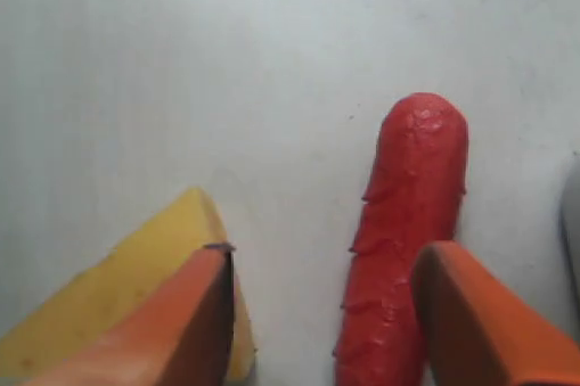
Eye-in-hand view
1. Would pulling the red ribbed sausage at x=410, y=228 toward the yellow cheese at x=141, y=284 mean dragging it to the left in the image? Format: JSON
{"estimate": "yes"}
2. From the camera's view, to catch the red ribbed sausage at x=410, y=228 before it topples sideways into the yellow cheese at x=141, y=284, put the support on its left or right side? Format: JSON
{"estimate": "left"}
